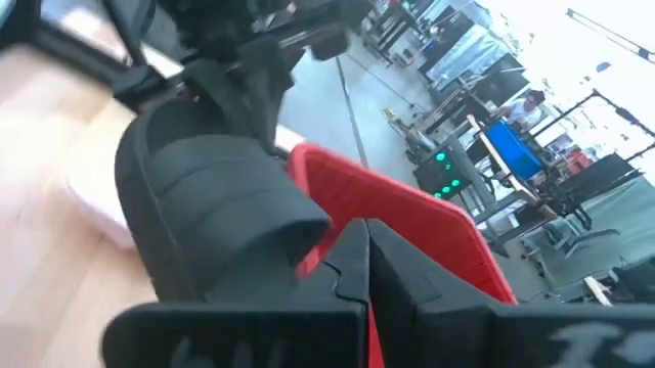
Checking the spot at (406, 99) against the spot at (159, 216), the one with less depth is the spot at (159, 216).
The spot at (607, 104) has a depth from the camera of 11.0 feet.
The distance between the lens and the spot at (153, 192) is 0.6 feet.
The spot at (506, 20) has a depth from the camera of 14.3 feet.
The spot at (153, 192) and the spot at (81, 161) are 1.3 feet apart.
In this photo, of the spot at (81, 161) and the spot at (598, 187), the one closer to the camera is the spot at (81, 161).
